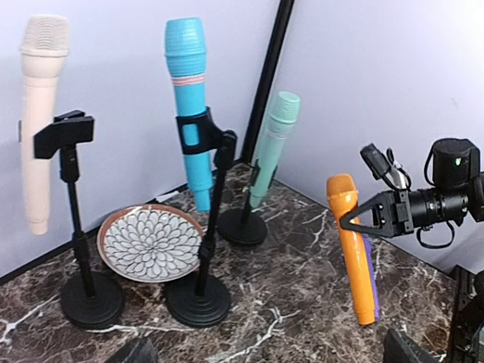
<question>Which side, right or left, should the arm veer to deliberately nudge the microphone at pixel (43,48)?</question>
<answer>Left</answer>
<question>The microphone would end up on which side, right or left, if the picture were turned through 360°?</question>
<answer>Left</answer>
